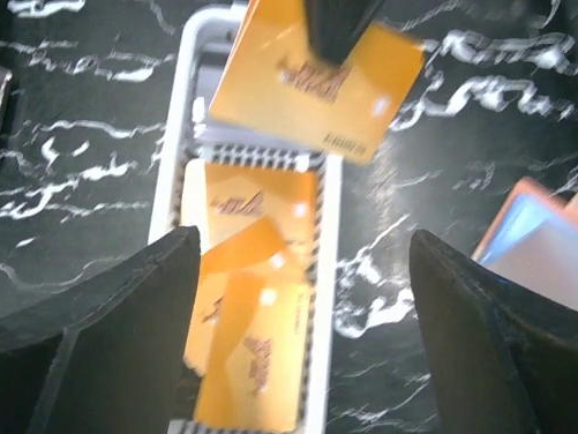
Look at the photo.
> How big is the sideways gap from the hand to the white basket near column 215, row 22, and which way in cm?
6.0 cm to the left, roughly.
> How far must the end effector move forward until its tips are level with the orange VIP card near column 313, row 103 in cm?
6.9 cm.
> How far forward of the tool tip is the white basket, along the tool axis in cm?
20.7 cm or so.
